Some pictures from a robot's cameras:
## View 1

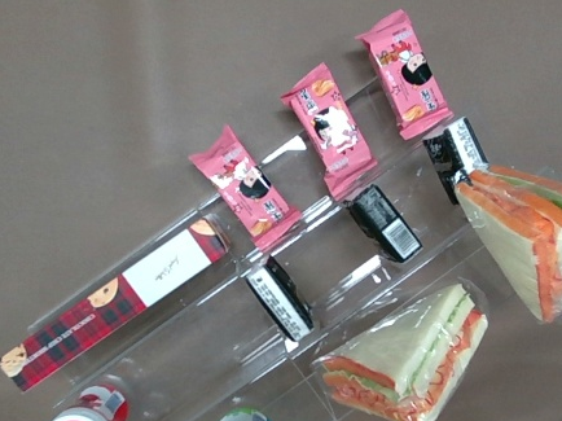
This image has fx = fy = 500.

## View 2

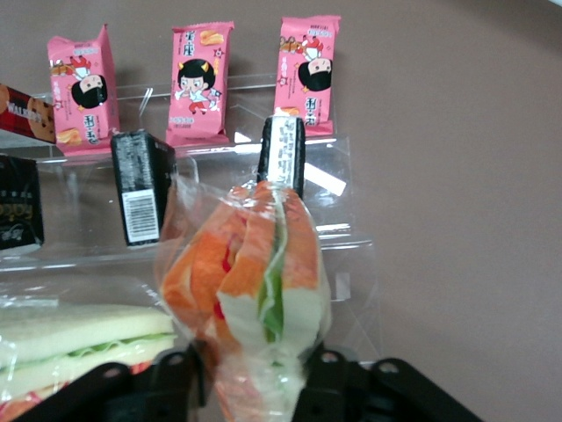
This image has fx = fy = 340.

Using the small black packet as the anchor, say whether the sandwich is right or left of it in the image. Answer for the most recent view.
left
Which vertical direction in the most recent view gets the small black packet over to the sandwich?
down
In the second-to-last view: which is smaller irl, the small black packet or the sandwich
the small black packet
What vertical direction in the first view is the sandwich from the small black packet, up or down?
down
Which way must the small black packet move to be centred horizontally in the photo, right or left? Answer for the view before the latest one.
left
